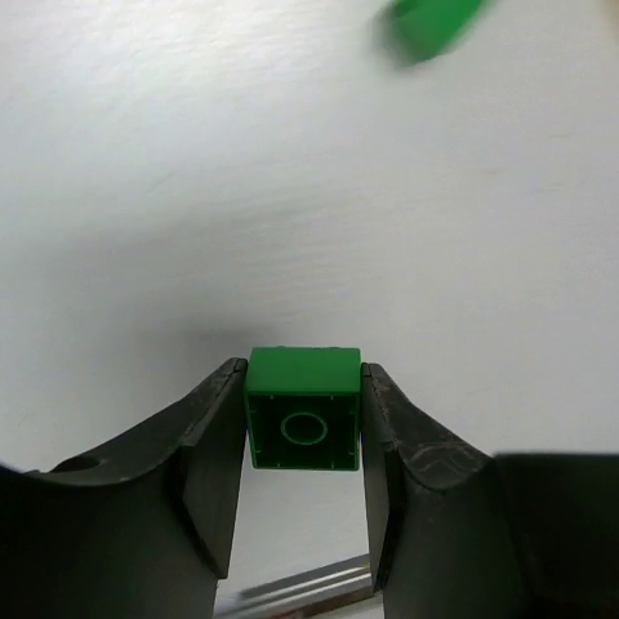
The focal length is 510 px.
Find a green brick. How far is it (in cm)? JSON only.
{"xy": [302, 392], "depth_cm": 13.2}
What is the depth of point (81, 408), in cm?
22.4
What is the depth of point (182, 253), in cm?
21.4
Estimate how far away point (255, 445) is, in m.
0.144
